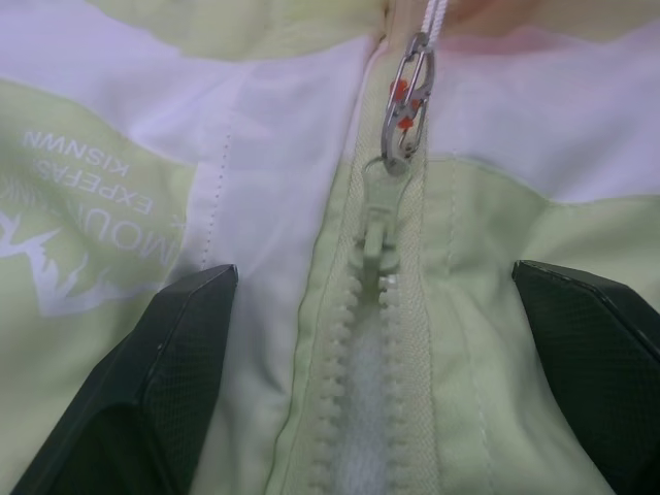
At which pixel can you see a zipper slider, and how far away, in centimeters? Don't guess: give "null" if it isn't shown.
<381, 253>, 9.1 cm
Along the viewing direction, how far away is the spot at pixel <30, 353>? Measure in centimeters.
7.3
